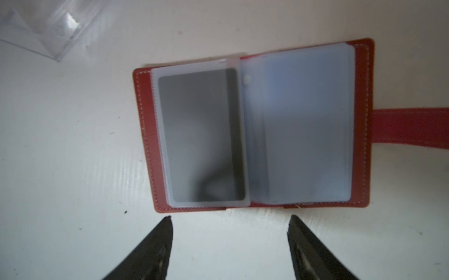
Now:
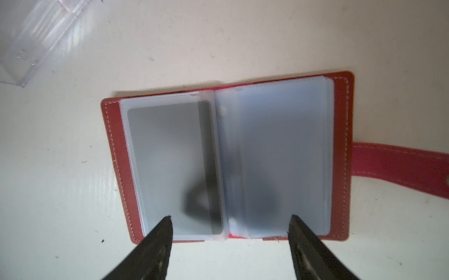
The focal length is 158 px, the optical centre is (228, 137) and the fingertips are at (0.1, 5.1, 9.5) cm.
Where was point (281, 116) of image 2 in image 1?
[305, 82]
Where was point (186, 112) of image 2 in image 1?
[214, 80]
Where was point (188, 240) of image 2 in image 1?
[209, 208]
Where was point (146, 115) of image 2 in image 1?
[175, 83]
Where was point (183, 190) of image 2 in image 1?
[208, 159]
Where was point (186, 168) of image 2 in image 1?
[213, 136]
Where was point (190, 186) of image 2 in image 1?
[215, 152]
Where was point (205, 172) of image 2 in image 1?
[231, 140]
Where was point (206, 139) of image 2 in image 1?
[232, 106]
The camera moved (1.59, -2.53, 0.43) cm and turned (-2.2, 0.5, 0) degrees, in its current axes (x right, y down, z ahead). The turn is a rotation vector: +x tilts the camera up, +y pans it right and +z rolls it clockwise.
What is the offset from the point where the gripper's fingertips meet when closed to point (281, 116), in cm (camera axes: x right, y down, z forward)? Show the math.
Match in image 1: (305, 82)
Lens distortion: small
With the camera's turn undone = (305, 82) rotated by (2.2, -0.5, 0) degrees = (304, 75)
Shift in y = 75 - 116 = -41 px
Pixels from centre = 75 - 137 = -62 px
Depth = (focal length · move down - pixels from centre · move ahead) / shift = (158 · (-2.53) - (-62) · 0.43) / (-41) = (-399.74 - (-26.66)) / (-41) = -373.08 / (-41) = 9.1 cm
Right of the camera = (x - centre x) · depth / focal length = (281 - 228) · 9.1 / 158 = 3.1 cm
Down from the camera = (y - centre y) · depth / focal length = (116 - 137) · 9.1 / 158 = -1.2 cm
From the fingertips = (right, down, depth) - fingertips = (3.1, -1.2, 9.1) - (0.1, 5.1, 9.5) = (3.0, -6.3, -0.4) cm
Between the fingers? no
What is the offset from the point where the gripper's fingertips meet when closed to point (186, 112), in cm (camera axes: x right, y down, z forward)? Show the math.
Match in image 1: (214, 80)
Lens distortion: small
With the camera's turn undone = (214, 80) rotated by (2.2, -0.5, 0) degrees = (212, 73)
Shift in y = 73 - 112 = -39 px
Pixels from centre = 73 - 137 = -64 px
Depth = (focal length · move down - pixels from centre · move ahead) / shift = (158 · (-2.53) - (-64) · 0.43) / (-39) = (-399.74 - (-27.52)) / (-39) = -372.22 / (-39) = 9.5 cm
Right of the camera = (x - centre x) · depth / focal length = (186 - 228) · 9.5 / 158 = -2.5 cm
Down from the camera = (y - centre y) · depth / focal length = (112 - 137) · 9.5 / 158 = -1.5 cm
From the fingertips = (right, down, depth) - fingertips = (-2.5, -1.5, 9.5) - (0.1, 5.1, 9.5) = (-2.6, -6.6, 0.0) cm
Between the fingers? no
